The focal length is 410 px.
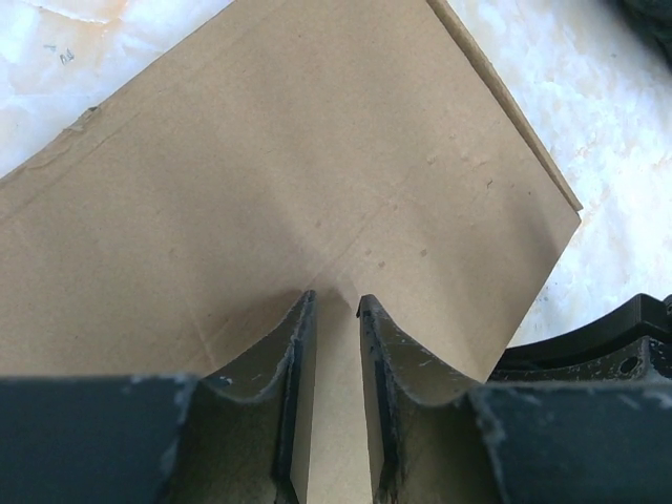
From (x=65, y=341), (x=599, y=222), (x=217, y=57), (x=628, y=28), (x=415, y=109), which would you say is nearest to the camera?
(x=65, y=341)

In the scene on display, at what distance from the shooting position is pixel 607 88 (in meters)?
0.328

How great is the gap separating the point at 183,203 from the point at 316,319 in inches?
2.36

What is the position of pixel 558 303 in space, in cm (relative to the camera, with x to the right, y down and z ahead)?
(15.6, 3.7, 29.4)

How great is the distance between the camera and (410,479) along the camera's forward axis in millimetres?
61

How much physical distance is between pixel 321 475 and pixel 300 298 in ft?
0.219

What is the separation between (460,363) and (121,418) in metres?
0.167

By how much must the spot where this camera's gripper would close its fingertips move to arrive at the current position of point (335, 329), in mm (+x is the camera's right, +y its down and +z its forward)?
(-3, 10, 7)

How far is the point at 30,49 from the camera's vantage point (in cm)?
16.4

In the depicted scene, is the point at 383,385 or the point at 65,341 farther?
the point at 65,341

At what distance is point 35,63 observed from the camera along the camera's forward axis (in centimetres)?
16.5

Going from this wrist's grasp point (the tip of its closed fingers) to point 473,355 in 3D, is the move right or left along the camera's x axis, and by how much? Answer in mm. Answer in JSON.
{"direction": "right", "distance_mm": 58}

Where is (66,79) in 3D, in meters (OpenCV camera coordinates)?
(-0.115, -0.072, 0.169)

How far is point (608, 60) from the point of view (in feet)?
1.083

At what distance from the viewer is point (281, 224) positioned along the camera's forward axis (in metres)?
0.151

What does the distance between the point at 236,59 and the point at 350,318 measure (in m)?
0.107

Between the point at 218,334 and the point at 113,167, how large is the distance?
0.064 m

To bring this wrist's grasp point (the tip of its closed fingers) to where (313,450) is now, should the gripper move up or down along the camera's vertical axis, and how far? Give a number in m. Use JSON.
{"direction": "down", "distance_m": 0.053}

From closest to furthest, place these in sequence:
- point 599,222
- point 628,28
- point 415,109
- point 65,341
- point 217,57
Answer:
1. point 65,341
2. point 217,57
3. point 415,109
4. point 599,222
5. point 628,28

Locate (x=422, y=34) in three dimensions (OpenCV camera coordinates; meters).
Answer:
(0.039, -0.106, 0.197)

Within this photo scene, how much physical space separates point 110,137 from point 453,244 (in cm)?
13.8

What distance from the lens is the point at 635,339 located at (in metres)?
0.161

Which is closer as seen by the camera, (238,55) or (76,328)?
(76,328)

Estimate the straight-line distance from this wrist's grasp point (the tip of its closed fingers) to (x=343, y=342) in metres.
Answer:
0.017

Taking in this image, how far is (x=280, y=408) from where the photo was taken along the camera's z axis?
65mm

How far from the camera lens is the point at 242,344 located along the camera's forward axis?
0.141m

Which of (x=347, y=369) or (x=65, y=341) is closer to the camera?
(x=65, y=341)
